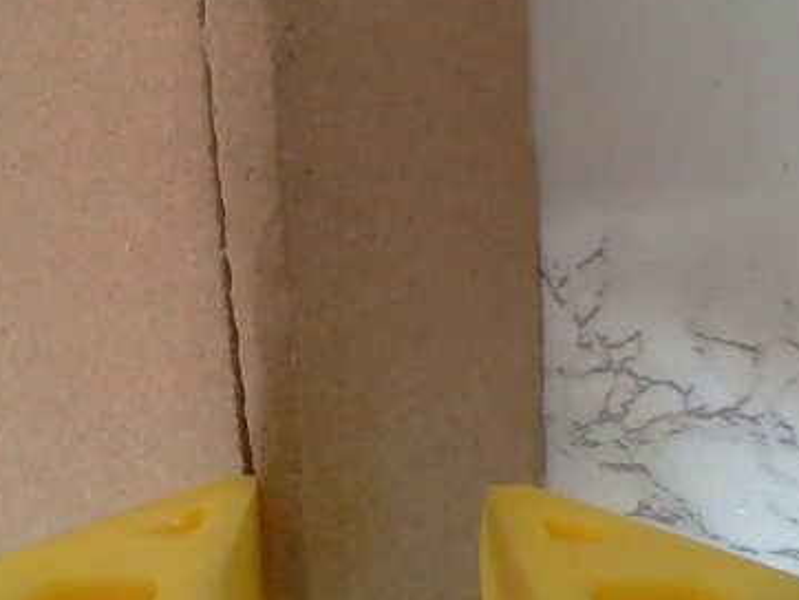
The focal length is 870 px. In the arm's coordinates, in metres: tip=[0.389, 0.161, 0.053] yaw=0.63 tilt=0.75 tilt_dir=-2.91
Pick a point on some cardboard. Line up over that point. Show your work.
Cardboard: pixel (100, 164)
Spot straight below the gripper: (378, 523)
Gap right in the picture ≈ -0.031 m
Gap up in the picture ≈ 0.037 m
Picture right, in the arm's axes = (cos(yaw), sin(yaw)) = (cos(0.63), sin(0.63)) = (0.808, 0.589)
Picture up, in the arm's axes = (-sin(yaw), cos(yaw)) = (-0.589, 0.808)
Move = gap right · picture right + gap up · picture up = -0.031 · (0.808, 0.589) + 0.037 · (-0.589, 0.808) = (-0.047, 0.012) m
Target = tip + move = (0.389, 0.161) + (-0.047, 0.012) = (0.342, 0.173) m
Distance to move = √((-0.047)² + 0.012²) = 0.049 m
Already lined up (within 0.02 m)? 0.049 ≥ 0.02, so no
